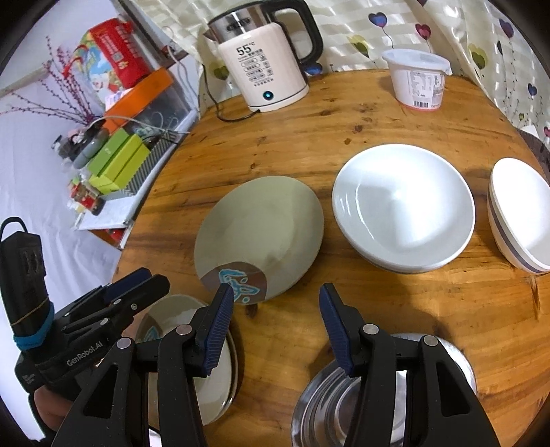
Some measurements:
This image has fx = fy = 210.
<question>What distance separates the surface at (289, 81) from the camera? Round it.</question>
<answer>The surface at (289, 81) lies at roughly 33 centimetres from the camera.</answer>
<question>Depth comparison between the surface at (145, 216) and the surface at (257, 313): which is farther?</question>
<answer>Seen from the camera, of the surface at (145, 216) and the surface at (257, 313) the further one is the surface at (145, 216).</answer>
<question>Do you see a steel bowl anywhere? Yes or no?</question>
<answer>Yes.</answer>
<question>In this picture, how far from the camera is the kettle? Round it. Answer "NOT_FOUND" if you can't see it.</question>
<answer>The kettle lies at roughly 30 centimetres from the camera.</answer>
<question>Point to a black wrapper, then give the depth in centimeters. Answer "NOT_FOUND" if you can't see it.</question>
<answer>NOT_FOUND</answer>
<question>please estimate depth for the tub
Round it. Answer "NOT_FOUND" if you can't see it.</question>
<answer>The range from the camera to the tub is 19 centimetres.</answer>
